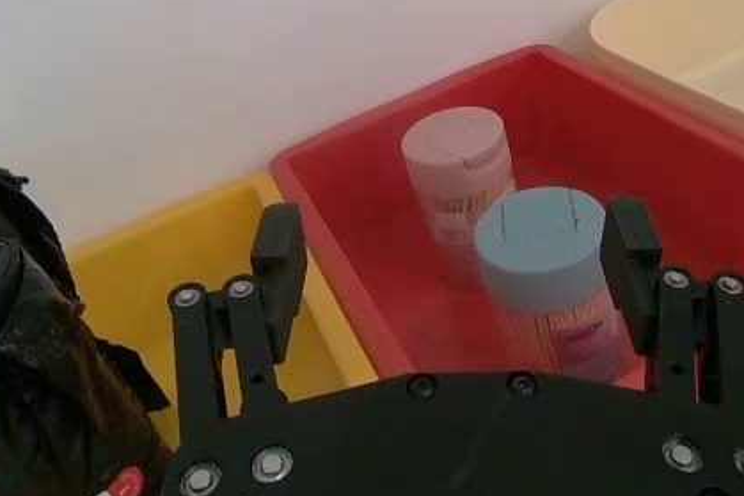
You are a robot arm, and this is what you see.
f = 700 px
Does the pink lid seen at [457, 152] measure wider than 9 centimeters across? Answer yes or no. no
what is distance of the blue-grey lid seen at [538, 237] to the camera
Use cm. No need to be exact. 26
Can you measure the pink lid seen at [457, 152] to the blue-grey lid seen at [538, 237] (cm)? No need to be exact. 8
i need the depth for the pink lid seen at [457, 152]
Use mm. 328
